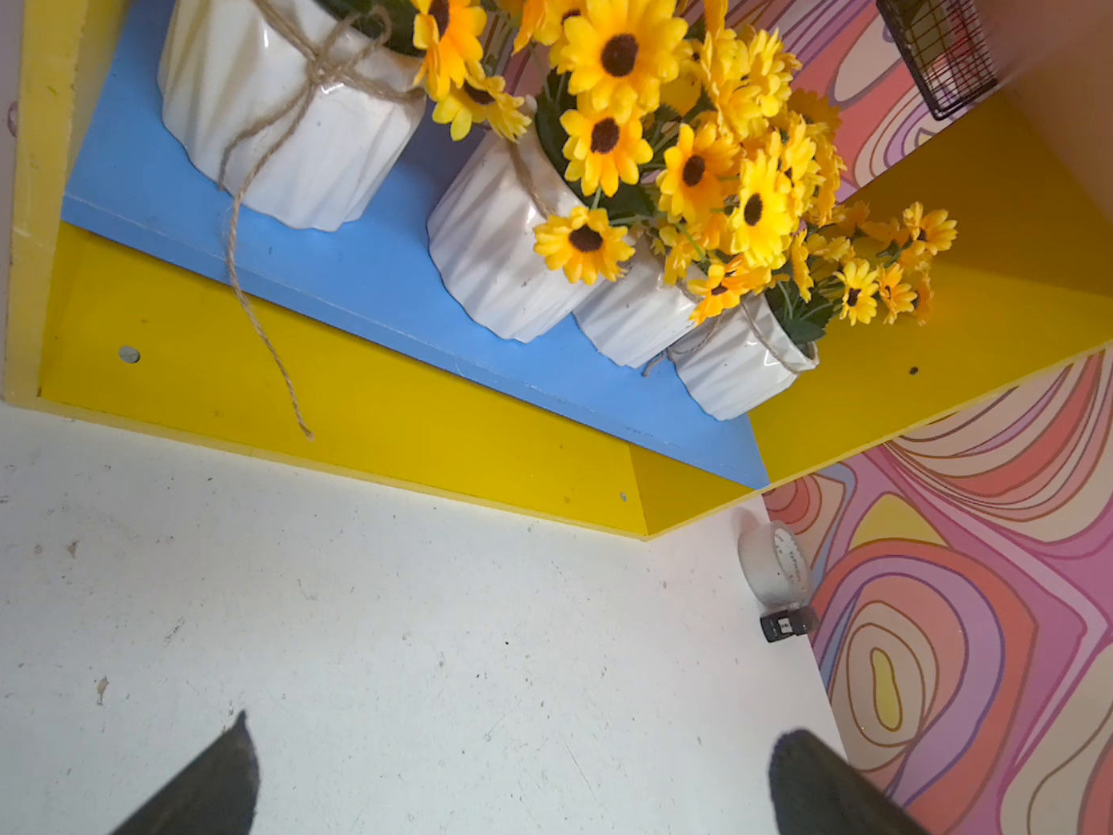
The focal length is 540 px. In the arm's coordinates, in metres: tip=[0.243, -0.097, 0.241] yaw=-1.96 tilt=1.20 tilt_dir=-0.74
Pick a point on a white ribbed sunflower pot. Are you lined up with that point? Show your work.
White ribbed sunflower pot: pixel (740, 367)
Spot straight below the gripper: (173, 811)
Offset right in the image ≈ 0.254 m
Offset up in the image ≈ 0.265 m
Image right, in the arm's axes = (cos(yaw), sin(yaw)) = (cos(-1.96), sin(-1.96)) = (-0.379, -0.925)
Image up, in the arm's axes = (-sin(yaw), cos(yaw)) = (0.925, -0.379)
Move = offset right × image right + offset up × image up = 0.254 × (-0.379, -0.925) + 0.265 × (0.925, -0.379) = (0.149, -0.335) m
Target = tip + move = (0.243, -0.097) + (0.149, -0.335) = (0.392, -0.432) m
Length of the move = √(0.149² + (-0.335)²) = 0.367 m
Lined up (within 0.02 m)? 0.367 ≥ 0.02, so no
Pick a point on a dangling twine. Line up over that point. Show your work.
Dangling twine: pixel (329, 70)
Spot straight below the gripper: (173, 811)
Offset right in the image ≈ -0.064 m, ignoring height (the point only appears right of the landing spot because of the viewpoint)
Offset up in the image ≈ 0.187 m
Image right, in the arm's axes = (cos(yaw), sin(yaw)) = (cos(-1.96), sin(-1.96)) = (-0.379, -0.925)
Image up, in the arm's axes = (-sin(yaw), cos(yaw)) = (0.925, -0.379)
Move = offset right × image right + offset up × image up = -0.064 × (-0.379, -0.925) + 0.187 × (0.925, -0.379) = (0.197, -0.012) m
Target = tip + move = (0.243, -0.097) + (0.197, -0.012) = (0.440, -0.109) m
Length of the move = √(0.197² + (-0.012)²) = 0.197 m
Already lined up (within 0.02 m)? 0.197 ≥ 0.02, so no
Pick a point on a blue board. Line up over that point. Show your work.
Blue board: pixel (356, 277)
Spot straight below the gripper: (173, 811)
Offset right in the image ≈ -0.020 m, ignoring height (the point only appears right of the landing spot because of the viewpoint)
Offset up in the image ≈ 0.185 m
Image right, in the arm's axes = (cos(yaw), sin(yaw)) = (cos(-1.96), sin(-1.96)) = (-0.379, -0.925)
Image up, in the arm's axes = (-sin(yaw), cos(yaw)) = (0.925, -0.379)
Move = offset right × image right + offset up × image up = -0.020 × (-0.379, -0.925) + 0.185 × (0.925, -0.379) = (0.179, -0.052) m
Target = tip + move = (0.243, -0.097) + (0.179, -0.052) = (0.422, -0.149) m
Length of the move = √(0.179² + (-0.052)²) = 0.186 m
Already lined up (within 0.02 m)? 0.186 ≥ 0.02, so no
